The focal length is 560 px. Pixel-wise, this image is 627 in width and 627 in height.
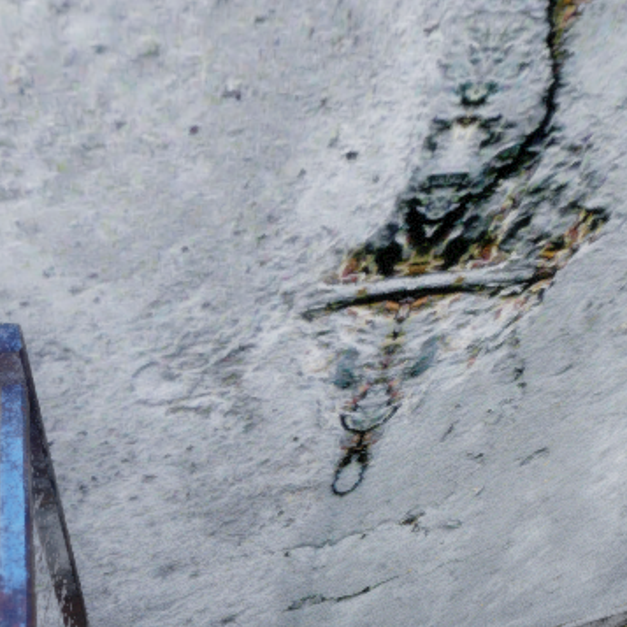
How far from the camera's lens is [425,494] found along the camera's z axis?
2234 mm

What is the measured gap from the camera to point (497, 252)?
5.15 ft

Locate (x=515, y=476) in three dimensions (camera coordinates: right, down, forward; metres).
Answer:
(0.83, 0.70, 2.42)

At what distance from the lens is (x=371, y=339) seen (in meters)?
1.58

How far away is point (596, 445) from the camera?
8.23 ft

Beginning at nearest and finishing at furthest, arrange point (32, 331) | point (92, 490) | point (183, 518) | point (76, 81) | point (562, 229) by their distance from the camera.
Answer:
1. point (76, 81)
2. point (32, 331)
3. point (92, 490)
4. point (562, 229)
5. point (183, 518)

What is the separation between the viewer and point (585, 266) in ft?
5.73

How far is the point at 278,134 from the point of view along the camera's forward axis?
3.73ft

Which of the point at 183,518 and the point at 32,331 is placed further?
the point at 183,518

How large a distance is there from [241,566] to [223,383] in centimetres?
100

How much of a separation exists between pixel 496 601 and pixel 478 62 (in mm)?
3237

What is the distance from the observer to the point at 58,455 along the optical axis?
4.47ft

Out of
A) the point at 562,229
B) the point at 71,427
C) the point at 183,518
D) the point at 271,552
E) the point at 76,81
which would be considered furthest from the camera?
the point at 271,552

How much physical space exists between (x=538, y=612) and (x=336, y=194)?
381 centimetres

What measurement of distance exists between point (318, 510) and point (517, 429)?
0.80 metres

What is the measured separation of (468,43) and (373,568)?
2.10 m

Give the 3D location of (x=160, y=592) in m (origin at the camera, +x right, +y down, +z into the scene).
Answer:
(-0.58, 1.07, 1.95)

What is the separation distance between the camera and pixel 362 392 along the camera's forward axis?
1.70 meters

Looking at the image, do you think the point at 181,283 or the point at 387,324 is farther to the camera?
the point at 387,324

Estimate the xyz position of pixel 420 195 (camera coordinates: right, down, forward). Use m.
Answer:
(0.23, -0.25, 1.36)

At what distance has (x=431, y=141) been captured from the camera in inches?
50.9

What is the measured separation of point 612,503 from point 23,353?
9.96 ft

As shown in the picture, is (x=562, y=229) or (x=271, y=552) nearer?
(x=562, y=229)
